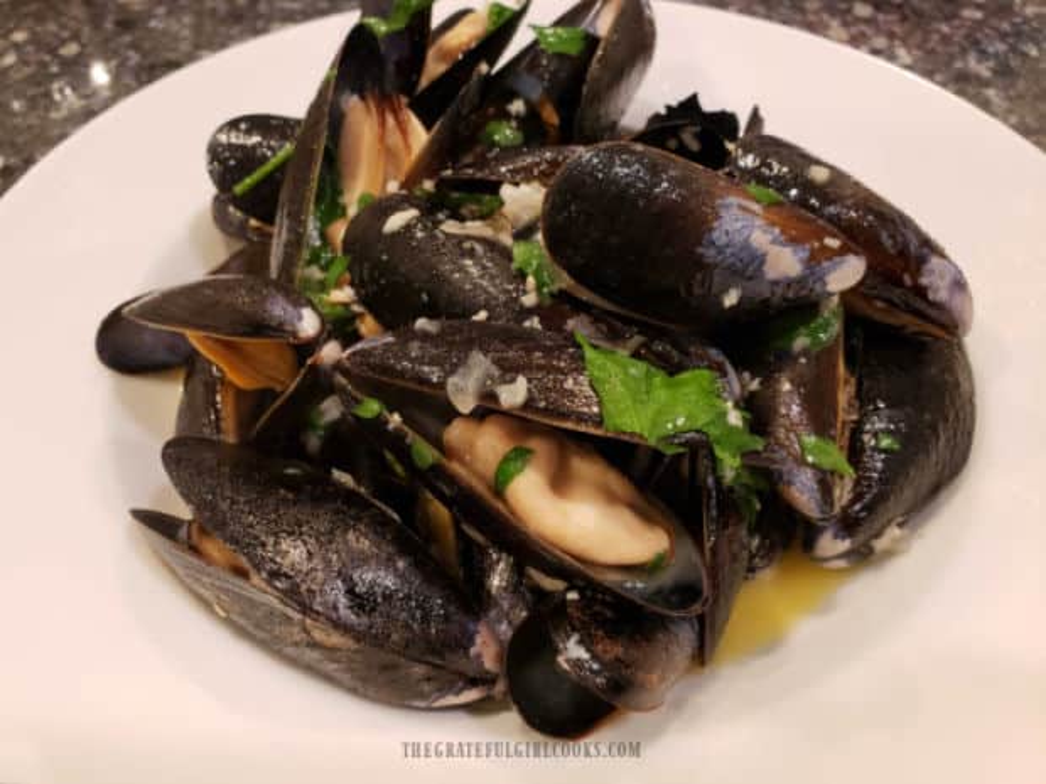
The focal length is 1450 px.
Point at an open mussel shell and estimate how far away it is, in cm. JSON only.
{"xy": [547, 403], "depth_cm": 21.5}
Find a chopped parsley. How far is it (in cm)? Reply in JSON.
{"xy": [667, 405], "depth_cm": 21.4}
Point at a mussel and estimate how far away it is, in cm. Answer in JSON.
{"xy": [532, 425], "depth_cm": 23.0}
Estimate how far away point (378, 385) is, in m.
0.224
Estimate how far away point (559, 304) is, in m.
0.235
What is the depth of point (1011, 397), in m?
0.250
